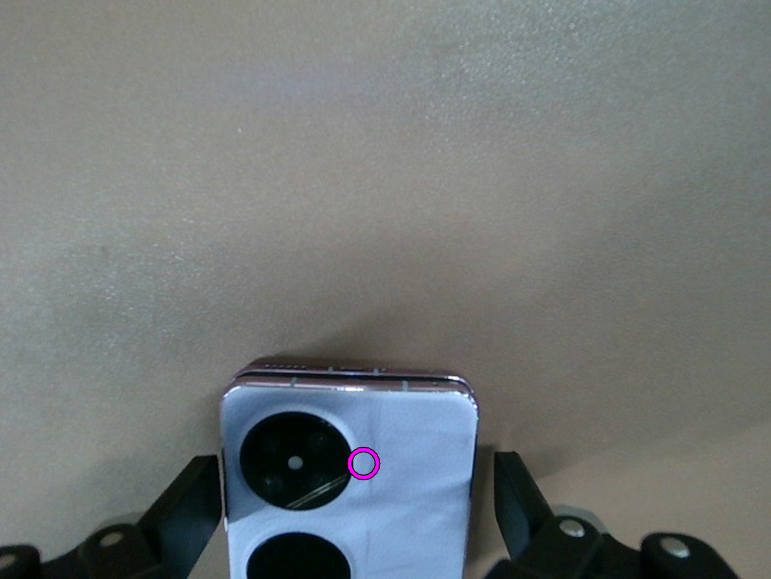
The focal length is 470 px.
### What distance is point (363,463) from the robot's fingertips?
3.6 cm

